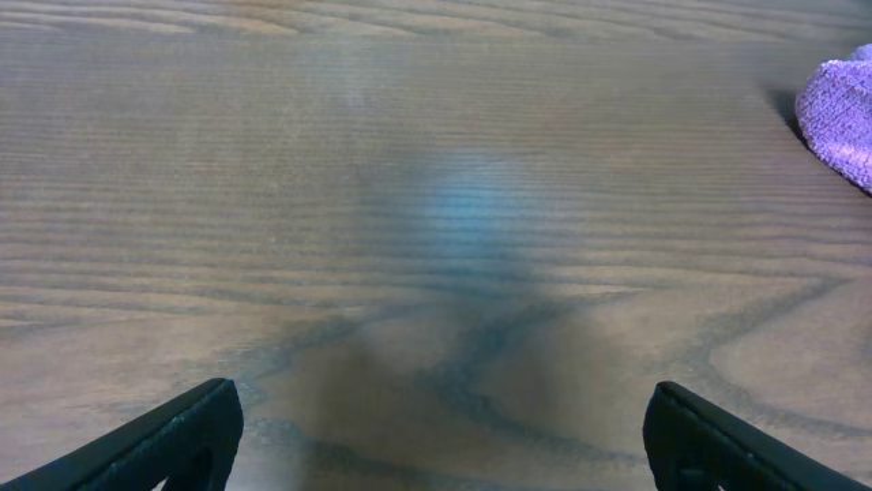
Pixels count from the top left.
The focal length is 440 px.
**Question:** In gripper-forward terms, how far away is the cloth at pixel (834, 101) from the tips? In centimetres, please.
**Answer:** 20 centimetres.

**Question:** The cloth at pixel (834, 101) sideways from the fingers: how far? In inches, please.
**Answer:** Right: 9 inches.

